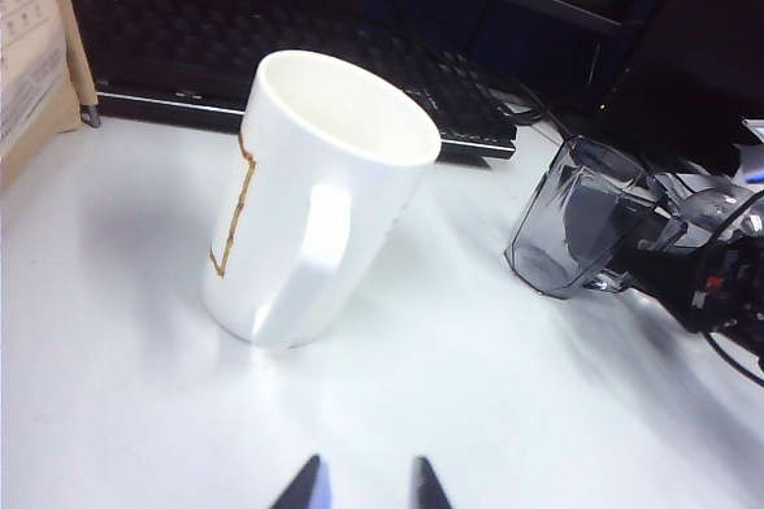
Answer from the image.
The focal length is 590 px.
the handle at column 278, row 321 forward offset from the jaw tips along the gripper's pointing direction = 12.9 cm
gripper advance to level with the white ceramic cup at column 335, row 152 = 14.1 cm
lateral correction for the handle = left
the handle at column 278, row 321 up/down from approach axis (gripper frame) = down by 7.2 cm
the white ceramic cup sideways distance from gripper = left by 2.6 cm
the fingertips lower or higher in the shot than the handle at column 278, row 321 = lower
